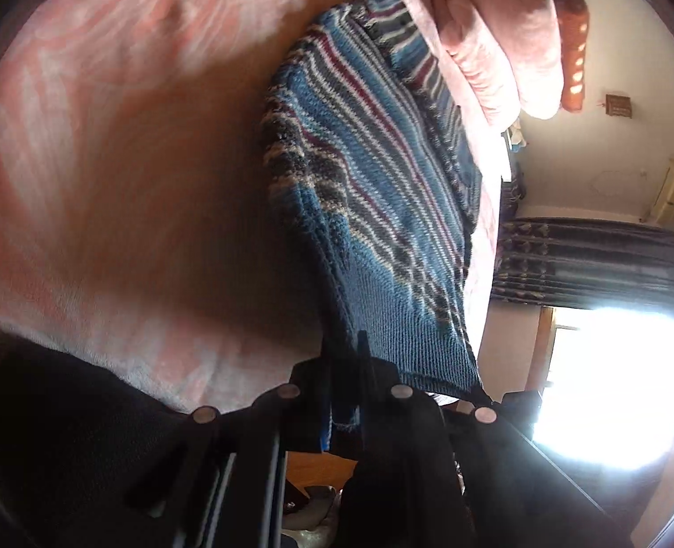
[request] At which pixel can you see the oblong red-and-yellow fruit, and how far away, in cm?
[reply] The camera can't see the oblong red-and-yellow fruit from here.
